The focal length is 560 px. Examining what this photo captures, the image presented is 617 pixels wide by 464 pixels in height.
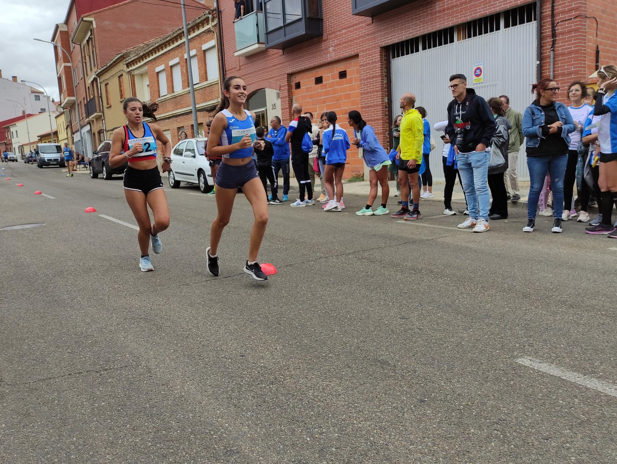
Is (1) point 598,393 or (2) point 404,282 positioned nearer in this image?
(1) point 598,393

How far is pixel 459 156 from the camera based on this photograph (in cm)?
788

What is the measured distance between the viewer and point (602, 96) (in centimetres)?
650

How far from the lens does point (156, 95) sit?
33.5 m

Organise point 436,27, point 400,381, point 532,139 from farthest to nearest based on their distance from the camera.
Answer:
1. point 436,27
2. point 532,139
3. point 400,381

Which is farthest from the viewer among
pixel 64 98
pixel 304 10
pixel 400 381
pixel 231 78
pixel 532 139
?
pixel 64 98

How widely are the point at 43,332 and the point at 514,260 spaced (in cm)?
447

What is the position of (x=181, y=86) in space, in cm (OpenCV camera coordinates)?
(-672, -768, 2986)

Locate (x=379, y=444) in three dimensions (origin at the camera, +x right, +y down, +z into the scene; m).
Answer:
(0.31, 0.94, 2.49)

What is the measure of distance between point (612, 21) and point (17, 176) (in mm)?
30480

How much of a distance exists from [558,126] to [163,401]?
5.92m

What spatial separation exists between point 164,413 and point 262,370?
0.66 meters

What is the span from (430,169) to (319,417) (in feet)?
40.0

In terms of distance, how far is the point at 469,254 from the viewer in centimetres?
621

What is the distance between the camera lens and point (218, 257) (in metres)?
6.67

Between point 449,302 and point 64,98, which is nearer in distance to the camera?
point 449,302

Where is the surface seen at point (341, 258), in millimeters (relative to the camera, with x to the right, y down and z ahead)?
(371, 298, 6261)

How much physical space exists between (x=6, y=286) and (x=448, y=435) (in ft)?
16.1

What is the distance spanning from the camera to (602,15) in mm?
11804

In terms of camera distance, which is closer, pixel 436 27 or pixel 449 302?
pixel 449 302

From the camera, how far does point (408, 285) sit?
5038mm

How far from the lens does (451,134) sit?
8.05m

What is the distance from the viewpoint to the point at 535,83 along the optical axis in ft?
39.2
